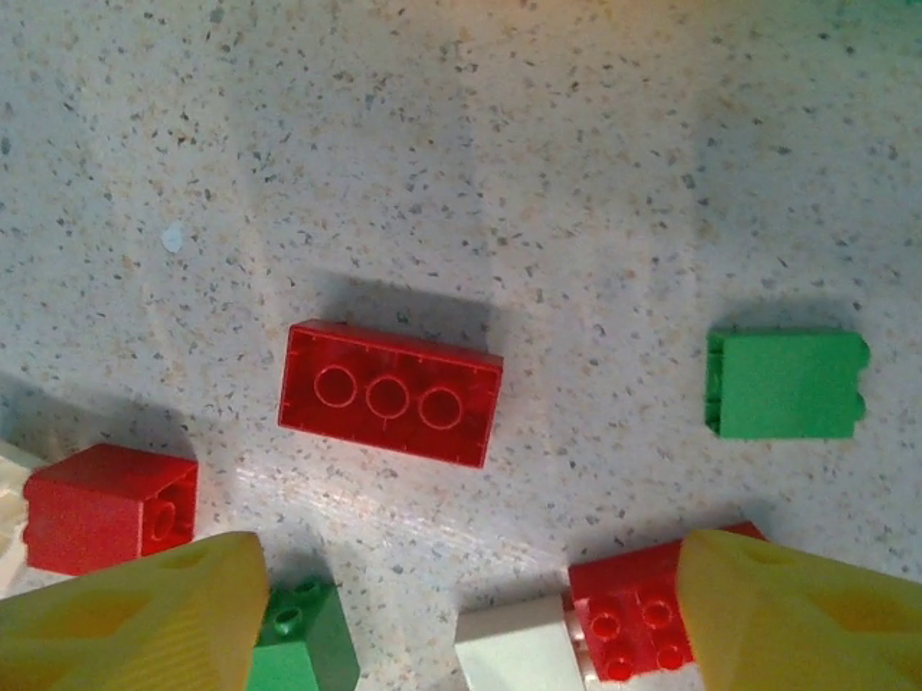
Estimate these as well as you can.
If the green brick @ column 780, row 385 were stacked directly on top of the red lego @ column 369, row 387, which way would the green brick @ column 780, row 385 have to shift sideways in the image: right or left? left
With x increasing rightward in the image, would sorting the list [the green brick @ column 780, row 385, the red lego @ column 369, row 387] by descending x leave it unchanged? yes
